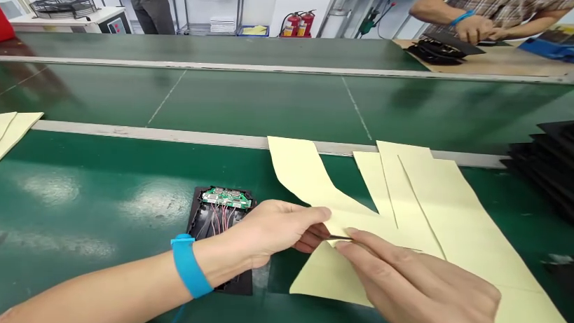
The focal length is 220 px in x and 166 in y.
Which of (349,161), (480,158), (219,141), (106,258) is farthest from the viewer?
(480,158)

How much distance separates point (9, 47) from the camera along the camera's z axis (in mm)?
616

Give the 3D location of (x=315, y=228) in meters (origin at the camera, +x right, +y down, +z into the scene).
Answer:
(0.026, 0.094, 0.268)

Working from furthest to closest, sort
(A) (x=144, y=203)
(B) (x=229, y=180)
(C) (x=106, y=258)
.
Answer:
(B) (x=229, y=180), (A) (x=144, y=203), (C) (x=106, y=258)

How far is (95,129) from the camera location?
41.0 centimetres

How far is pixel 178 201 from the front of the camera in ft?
1.155

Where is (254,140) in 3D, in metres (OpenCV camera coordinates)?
(-0.068, -0.060, 0.482)

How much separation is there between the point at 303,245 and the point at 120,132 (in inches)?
18.32

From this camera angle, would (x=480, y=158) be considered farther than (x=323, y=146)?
Yes

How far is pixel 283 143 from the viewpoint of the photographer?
0.477 metres

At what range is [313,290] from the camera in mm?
266

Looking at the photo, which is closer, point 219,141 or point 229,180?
point 229,180

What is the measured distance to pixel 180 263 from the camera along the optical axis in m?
0.184

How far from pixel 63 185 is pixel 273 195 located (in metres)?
0.383

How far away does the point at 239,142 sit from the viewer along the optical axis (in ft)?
1.519

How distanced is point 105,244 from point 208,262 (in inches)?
8.71

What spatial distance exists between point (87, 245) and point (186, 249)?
0.741ft

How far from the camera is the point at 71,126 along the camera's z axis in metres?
0.402

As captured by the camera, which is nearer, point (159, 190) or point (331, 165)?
point (159, 190)

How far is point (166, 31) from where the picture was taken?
1574 mm

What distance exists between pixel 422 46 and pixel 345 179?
37.21 inches

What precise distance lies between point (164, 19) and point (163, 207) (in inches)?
84.12

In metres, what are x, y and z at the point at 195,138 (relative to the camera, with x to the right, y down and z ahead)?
(-0.192, -0.064, 0.448)
